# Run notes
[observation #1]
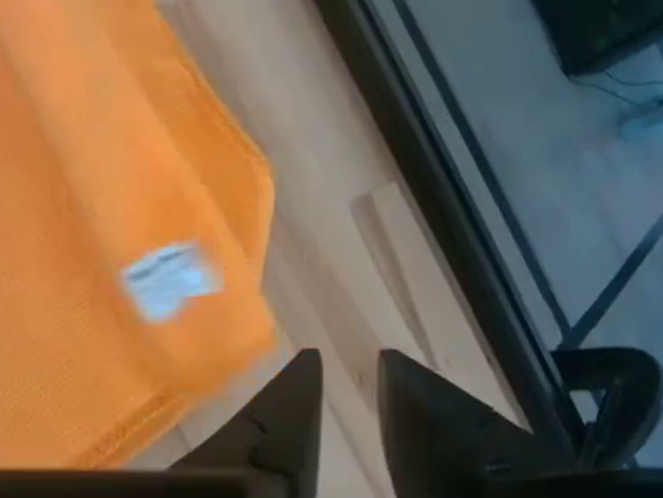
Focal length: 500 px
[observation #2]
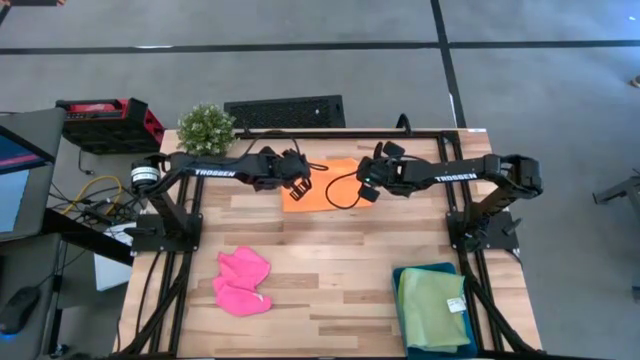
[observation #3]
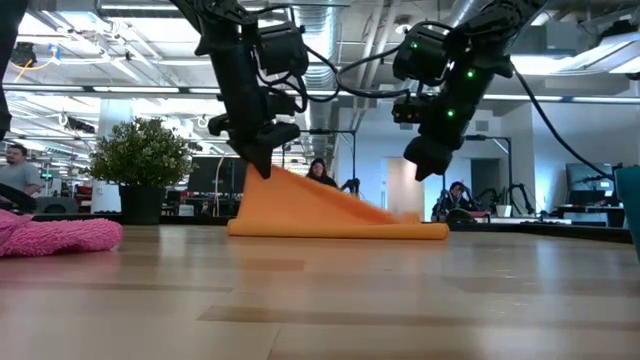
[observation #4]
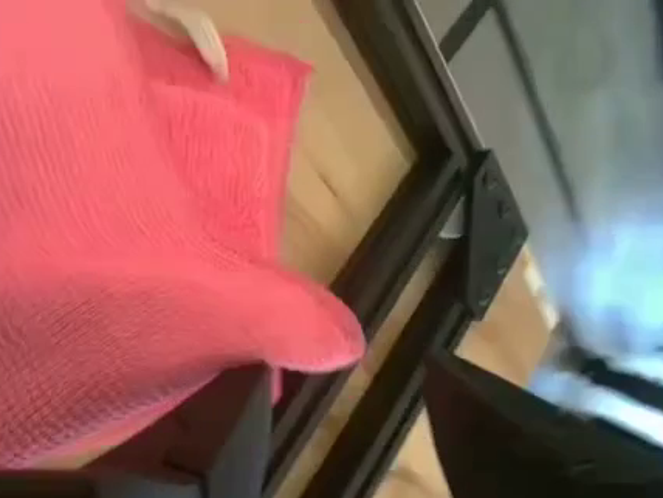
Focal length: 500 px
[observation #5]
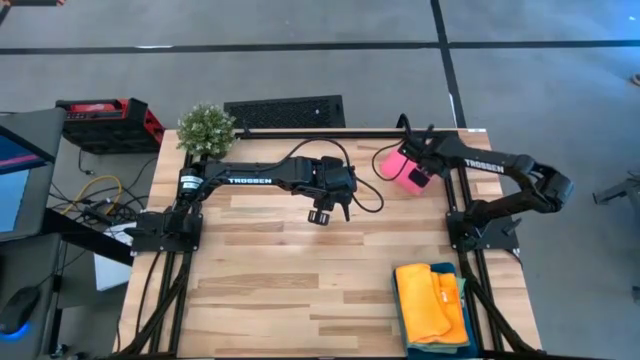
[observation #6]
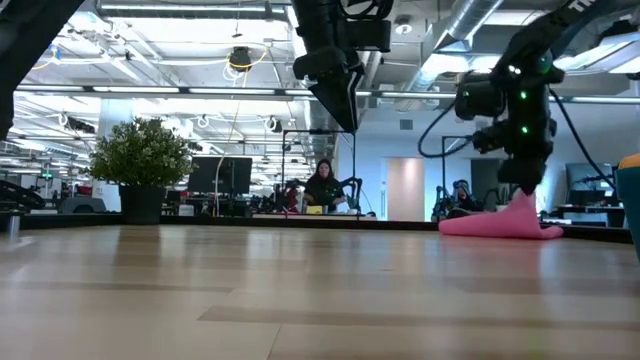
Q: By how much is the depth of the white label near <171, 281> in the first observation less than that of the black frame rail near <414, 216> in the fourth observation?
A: 2.2 inches.
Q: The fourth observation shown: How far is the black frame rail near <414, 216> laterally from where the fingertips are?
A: Right 1.5 inches.
